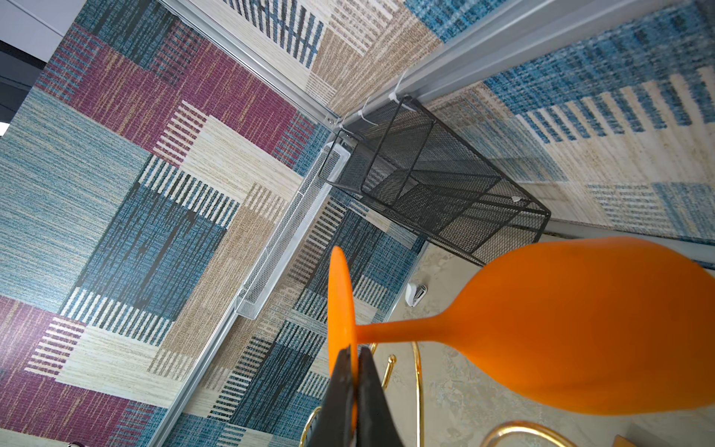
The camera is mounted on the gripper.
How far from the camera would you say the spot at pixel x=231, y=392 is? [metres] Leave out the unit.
0.717
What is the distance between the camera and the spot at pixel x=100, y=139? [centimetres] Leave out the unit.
54.5
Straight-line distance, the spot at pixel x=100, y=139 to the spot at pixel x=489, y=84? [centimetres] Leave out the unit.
75.4
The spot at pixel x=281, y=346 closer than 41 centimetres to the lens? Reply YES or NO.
NO.
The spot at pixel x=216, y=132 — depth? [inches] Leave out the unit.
24.2
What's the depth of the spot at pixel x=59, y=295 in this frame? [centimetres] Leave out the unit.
55.8
